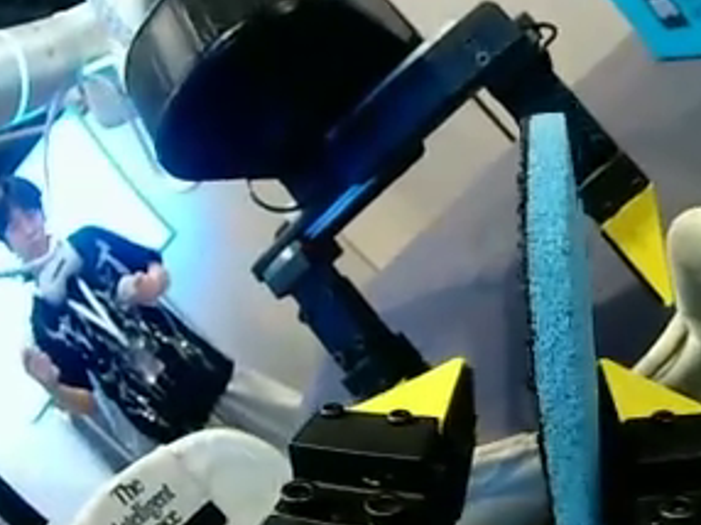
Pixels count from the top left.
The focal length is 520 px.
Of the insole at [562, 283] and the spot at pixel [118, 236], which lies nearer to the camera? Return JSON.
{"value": "insole at [562, 283]"}
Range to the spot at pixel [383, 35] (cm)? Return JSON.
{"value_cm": 13.6}
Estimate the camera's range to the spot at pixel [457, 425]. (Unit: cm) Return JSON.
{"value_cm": 10.3}
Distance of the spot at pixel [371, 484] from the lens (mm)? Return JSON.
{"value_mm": 85}
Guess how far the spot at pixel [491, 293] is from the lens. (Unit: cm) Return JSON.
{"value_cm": 45.7}
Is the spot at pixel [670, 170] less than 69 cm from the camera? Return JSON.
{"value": true}
